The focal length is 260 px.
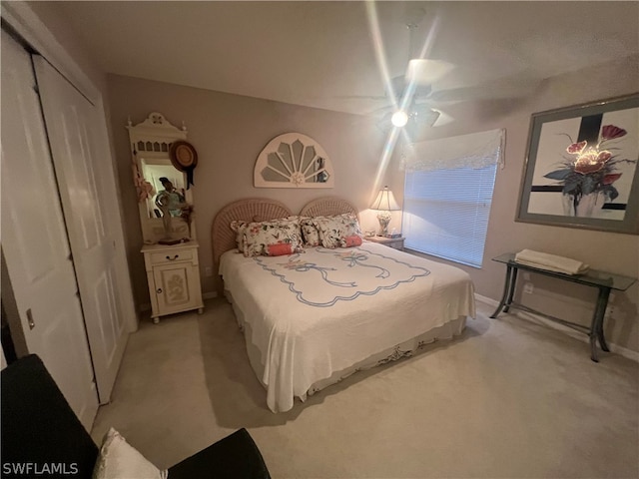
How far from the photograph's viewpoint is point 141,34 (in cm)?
181

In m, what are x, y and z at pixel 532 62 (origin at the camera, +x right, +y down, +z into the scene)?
(1.76, -1.47, 2.15)

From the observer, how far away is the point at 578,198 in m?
2.36

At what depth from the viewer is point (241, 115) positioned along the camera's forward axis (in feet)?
9.95

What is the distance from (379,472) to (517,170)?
9.85 feet

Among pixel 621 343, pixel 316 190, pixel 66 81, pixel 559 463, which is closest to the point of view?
pixel 559 463

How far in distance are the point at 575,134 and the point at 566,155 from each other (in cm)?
18

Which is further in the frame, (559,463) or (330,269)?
(330,269)

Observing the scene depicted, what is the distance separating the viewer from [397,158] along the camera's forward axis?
4148 millimetres

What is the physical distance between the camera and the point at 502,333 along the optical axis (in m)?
2.51

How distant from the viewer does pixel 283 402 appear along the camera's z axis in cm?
155

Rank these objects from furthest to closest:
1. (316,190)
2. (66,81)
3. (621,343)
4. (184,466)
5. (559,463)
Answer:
1. (316,190)
2. (621,343)
3. (66,81)
4. (559,463)
5. (184,466)

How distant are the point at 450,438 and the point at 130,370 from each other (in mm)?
2264

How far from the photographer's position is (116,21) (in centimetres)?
166

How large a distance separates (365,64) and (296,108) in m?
1.33

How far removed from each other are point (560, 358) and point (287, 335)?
2323 millimetres

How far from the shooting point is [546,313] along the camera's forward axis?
8.78 ft

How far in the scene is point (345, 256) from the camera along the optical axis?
9.17 ft

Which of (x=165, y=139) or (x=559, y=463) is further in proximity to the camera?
(x=165, y=139)

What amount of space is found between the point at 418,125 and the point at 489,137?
127 cm

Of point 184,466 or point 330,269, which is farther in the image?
point 330,269

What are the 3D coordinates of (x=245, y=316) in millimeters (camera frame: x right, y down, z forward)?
(-573, 596, 2008)

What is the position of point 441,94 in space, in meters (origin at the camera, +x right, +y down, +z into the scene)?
(1.34, -1.60, 2.87)
